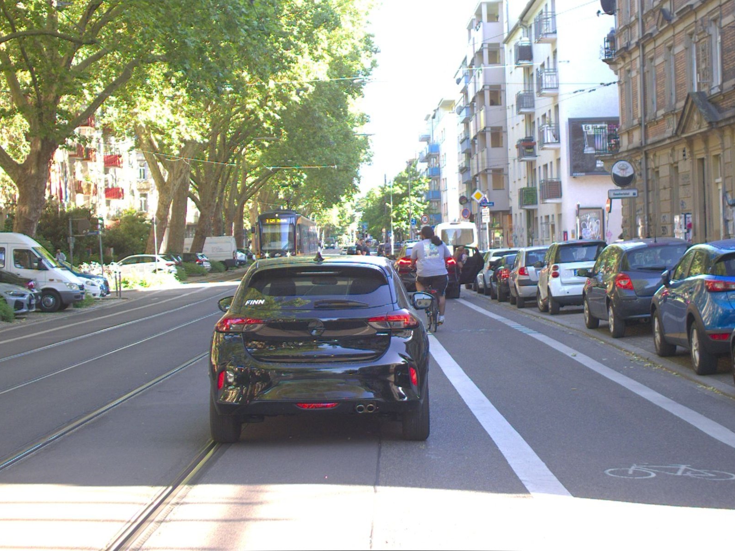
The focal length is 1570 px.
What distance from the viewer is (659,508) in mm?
9425

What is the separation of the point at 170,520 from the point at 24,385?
33.9ft

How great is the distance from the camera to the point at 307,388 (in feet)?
37.1

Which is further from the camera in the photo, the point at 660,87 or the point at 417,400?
the point at 660,87

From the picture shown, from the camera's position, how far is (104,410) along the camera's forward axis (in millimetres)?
15416

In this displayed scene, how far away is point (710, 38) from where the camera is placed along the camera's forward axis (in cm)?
4624

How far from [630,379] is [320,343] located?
7.89 meters

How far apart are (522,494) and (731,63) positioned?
120 ft

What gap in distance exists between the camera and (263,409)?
11.4 meters

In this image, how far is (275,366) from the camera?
454 inches

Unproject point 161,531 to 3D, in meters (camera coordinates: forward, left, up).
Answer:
(8.67, 1.14, -1.40)

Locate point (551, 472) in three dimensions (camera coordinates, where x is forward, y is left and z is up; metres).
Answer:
(10.79, -1.26, -1.34)

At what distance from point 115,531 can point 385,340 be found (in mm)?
3323

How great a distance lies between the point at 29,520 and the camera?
29.8ft

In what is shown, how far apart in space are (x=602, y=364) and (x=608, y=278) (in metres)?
6.25

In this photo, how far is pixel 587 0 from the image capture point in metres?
75.7

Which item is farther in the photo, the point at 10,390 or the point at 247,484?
the point at 10,390

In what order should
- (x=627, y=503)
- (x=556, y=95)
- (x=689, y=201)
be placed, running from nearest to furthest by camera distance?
(x=627, y=503) → (x=689, y=201) → (x=556, y=95)

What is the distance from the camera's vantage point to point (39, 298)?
143 feet

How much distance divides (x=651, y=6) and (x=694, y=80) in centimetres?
685

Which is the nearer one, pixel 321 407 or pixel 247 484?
pixel 247 484

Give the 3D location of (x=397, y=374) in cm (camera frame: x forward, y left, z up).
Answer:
(1135, -21, -71)

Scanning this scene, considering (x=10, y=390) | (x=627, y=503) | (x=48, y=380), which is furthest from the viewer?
(x=48, y=380)
